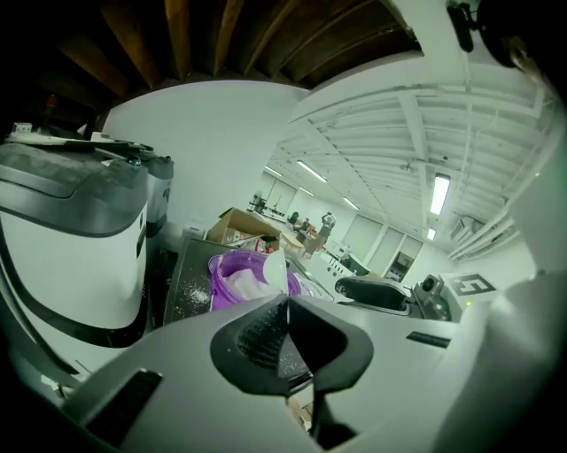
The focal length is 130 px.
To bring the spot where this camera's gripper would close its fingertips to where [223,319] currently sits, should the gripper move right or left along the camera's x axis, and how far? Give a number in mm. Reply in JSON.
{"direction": "left", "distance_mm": 41}

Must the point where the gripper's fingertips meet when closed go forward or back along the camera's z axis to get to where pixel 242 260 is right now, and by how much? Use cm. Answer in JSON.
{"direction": "forward", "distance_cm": 18.9}

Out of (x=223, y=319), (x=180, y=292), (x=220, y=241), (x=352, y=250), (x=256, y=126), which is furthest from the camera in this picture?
(x=352, y=250)

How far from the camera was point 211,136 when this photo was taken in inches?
40.36

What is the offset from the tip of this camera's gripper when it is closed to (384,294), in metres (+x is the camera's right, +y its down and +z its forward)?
(0.127, 0.037, 0.038)

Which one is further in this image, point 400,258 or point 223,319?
point 400,258

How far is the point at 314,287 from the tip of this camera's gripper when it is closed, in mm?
433

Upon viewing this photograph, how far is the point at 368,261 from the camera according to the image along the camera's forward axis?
485.7 cm

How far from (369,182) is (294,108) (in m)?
2.642

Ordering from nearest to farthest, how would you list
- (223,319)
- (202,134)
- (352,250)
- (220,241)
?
(223,319) < (220,241) < (202,134) < (352,250)

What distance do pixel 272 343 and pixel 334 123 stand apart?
98.39 inches

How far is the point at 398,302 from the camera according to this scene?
132 millimetres

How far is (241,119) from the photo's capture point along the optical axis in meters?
1.082

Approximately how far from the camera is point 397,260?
420.1 cm

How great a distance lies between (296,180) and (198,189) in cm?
419.7

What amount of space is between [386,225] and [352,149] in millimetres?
4152

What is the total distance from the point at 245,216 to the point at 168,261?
108.1 centimetres

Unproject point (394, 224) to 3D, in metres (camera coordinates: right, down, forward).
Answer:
(4.204, -0.154, 4.321)

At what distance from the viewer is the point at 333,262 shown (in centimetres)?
310.7

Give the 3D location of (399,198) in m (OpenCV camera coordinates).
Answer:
(2.790, -0.729, 2.670)

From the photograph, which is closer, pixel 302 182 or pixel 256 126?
pixel 256 126

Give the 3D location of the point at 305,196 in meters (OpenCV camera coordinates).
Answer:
(0.839, -1.318, 5.490)

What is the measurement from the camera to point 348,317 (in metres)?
0.065

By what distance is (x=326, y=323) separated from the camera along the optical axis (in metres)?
0.065

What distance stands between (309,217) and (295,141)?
3109mm

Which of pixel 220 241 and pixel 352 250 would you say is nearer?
pixel 220 241

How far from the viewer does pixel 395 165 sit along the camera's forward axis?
1785 mm
